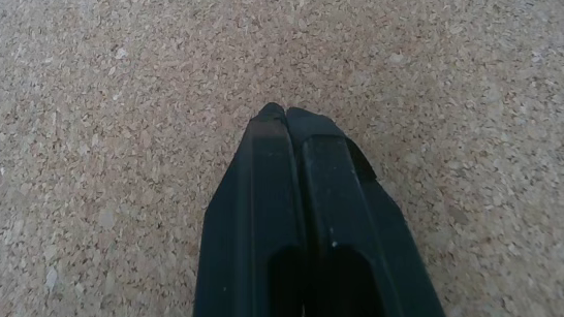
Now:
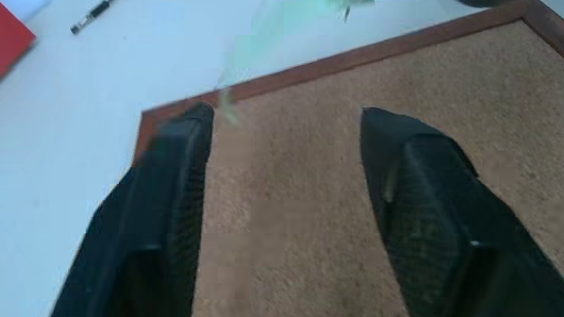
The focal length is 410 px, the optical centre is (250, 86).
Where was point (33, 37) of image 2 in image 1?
out of view
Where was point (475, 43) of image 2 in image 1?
out of view
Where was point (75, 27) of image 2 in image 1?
out of view
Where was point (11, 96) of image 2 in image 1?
out of view
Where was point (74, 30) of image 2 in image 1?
out of view
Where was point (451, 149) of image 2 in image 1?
on the gripper
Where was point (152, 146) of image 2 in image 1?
on the gripper
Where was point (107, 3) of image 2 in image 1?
out of view
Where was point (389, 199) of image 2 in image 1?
on the gripper
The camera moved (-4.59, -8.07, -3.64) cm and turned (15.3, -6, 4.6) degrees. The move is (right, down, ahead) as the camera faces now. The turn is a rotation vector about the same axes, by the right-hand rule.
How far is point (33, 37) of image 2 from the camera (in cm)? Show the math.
In image 1: out of view, so can't triangulate
Depth by eye ≈ 54.8 cm
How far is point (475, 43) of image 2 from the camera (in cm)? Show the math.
In image 1: out of view, so can't triangulate
Depth by eye ≈ 26.6 cm
